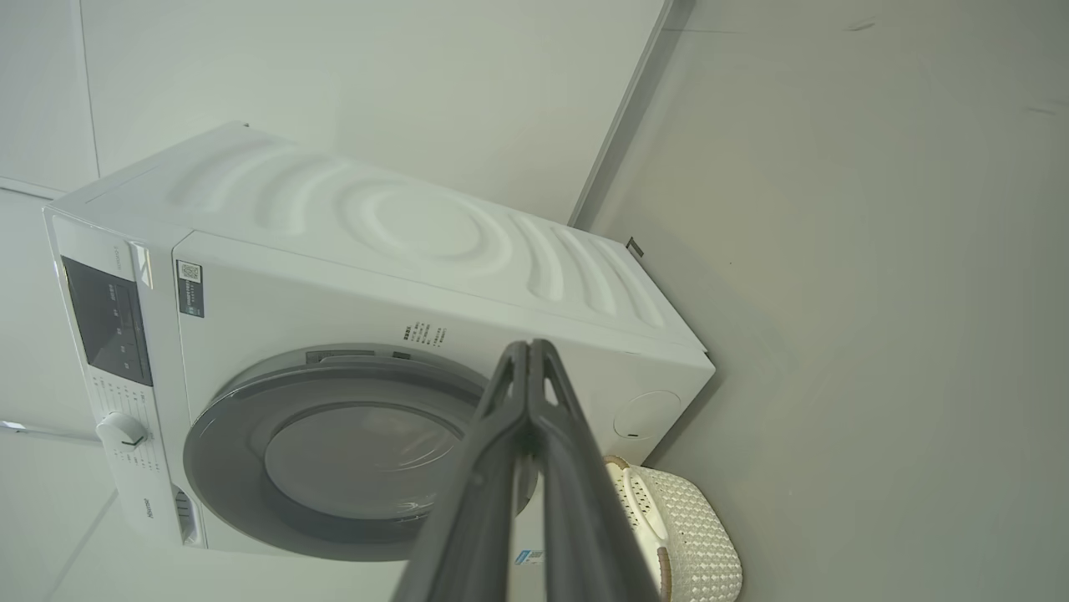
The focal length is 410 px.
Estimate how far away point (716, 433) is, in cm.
60.4
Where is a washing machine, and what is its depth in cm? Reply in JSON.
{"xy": [302, 291], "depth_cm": 42.6}
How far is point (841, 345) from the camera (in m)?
0.468
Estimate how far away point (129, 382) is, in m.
0.456
